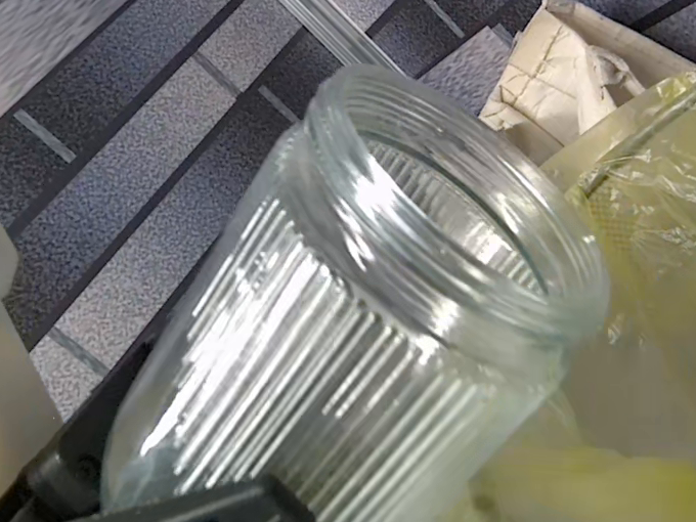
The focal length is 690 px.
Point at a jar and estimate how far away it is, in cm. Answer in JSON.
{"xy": [389, 308], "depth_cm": 13.2}
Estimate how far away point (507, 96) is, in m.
0.766
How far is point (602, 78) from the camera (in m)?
0.564
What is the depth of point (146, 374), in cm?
16.1
